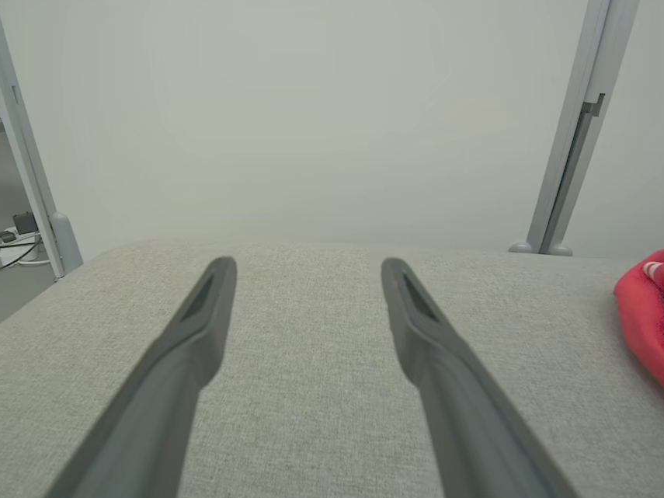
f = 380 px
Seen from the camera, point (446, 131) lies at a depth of 24 in.
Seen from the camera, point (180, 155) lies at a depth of 27 in.
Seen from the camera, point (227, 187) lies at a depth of 28 in.
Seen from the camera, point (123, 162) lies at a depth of 28 in.
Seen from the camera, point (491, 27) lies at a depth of 21 in.
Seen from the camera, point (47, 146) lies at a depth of 28 in.
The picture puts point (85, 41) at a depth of 24 in.
